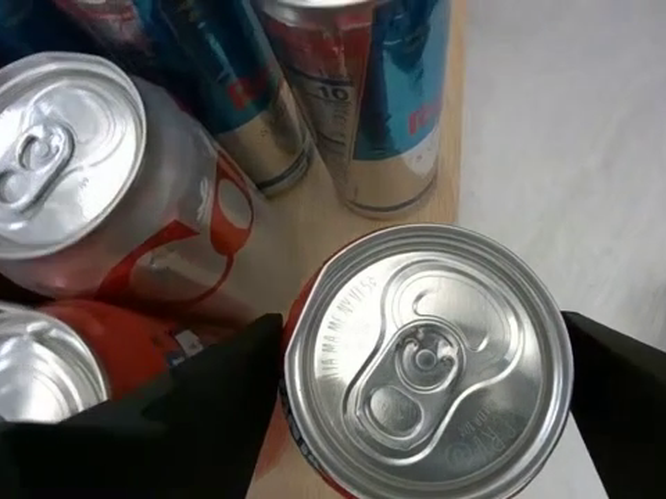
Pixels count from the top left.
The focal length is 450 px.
(1) please estimate depth for the point at (219,121)
1: 27.4 cm
2: 16.8 cm
Solution: 2
(2) For the log: distance between the point at (161,334) and the point at (52,205)?
1: 2.4 cm
2: 0.9 cm
3: 4.0 cm
4: 1.5 cm
Solution: 3
(3) How far away from the viewer does the point at (161,334) sit?
1: 28.3 cm
2: 18.4 cm
3: 11.9 cm
4: 43.6 cm
Solution: 3
(4) Which has the lower depth value, the point at (446,409) or the point at (479,142)?
1: the point at (446,409)
2: the point at (479,142)
Solution: 1
